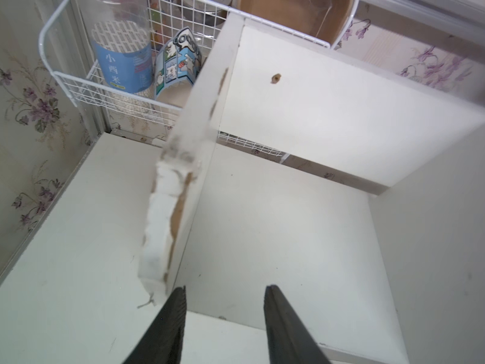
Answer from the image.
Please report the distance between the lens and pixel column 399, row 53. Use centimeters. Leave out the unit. 36.9
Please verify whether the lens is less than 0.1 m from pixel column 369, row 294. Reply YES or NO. NO
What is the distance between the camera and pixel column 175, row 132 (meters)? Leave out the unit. 0.067
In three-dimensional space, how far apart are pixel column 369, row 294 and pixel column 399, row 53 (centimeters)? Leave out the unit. 38.5
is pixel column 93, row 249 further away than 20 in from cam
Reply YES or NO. NO
